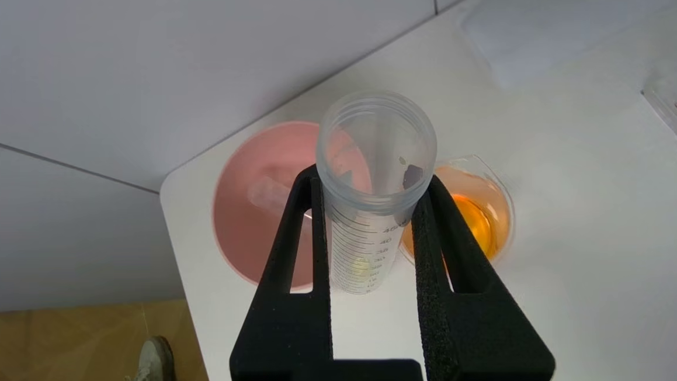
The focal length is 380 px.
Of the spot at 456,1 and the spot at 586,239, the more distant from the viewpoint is the spot at 456,1.
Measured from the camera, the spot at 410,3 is 37.9 cm away.
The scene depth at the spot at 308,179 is 12.0 cm.
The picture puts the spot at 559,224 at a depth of 33.1 cm.
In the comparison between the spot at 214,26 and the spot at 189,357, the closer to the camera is the spot at 214,26.
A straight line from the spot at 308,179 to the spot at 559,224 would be 29.6 cm long.
